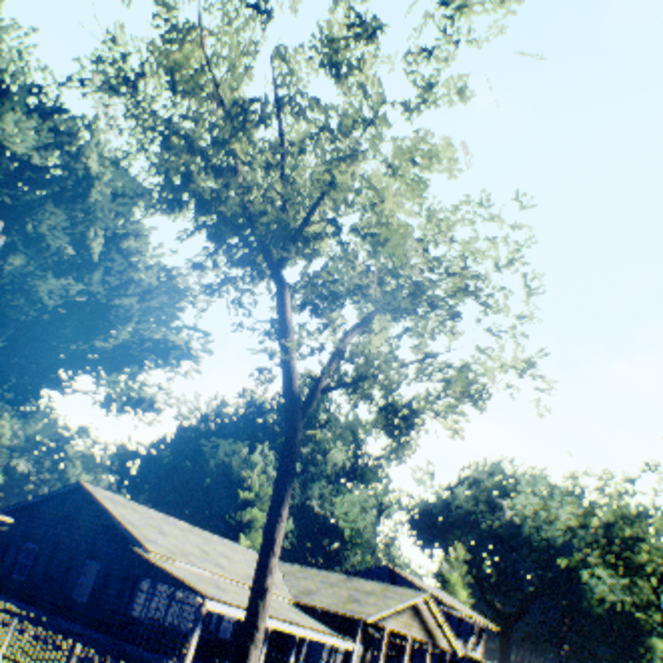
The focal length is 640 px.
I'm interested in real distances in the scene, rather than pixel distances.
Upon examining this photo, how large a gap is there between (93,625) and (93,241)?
31.7 meters

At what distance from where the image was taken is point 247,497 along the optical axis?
5843 centimetres

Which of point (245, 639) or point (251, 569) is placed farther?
point (251, 569)

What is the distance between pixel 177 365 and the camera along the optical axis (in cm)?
5330

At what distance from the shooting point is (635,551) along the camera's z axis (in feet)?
172

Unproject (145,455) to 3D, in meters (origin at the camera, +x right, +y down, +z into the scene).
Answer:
(-20.37, 13.47, 69.26)

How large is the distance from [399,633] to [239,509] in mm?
25305

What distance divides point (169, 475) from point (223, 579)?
1641 inches

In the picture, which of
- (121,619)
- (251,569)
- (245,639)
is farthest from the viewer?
(251,569)

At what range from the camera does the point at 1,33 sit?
38919 millimetres

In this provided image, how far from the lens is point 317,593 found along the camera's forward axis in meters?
33.7

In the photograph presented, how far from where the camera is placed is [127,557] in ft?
85.5

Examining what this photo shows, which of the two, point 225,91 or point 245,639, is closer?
point 245,639

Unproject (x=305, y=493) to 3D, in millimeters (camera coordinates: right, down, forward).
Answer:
(-3031, 17910, 71140)

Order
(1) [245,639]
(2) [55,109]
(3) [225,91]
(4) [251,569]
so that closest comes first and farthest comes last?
(1) [245,639] < (3) [225,91] < (4) [251,569] < (2) [55,109]

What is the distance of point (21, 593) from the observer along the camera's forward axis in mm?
29353

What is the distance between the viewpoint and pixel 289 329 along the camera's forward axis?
1949 cm

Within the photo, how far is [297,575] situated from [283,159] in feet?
86.2

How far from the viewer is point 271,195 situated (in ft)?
62.7

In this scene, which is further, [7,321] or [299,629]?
[7,321]

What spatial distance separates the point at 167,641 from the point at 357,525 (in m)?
42.4

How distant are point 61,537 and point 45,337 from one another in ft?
86.9

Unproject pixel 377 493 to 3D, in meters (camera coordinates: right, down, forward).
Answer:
(5.23, 18.95, 75.55)
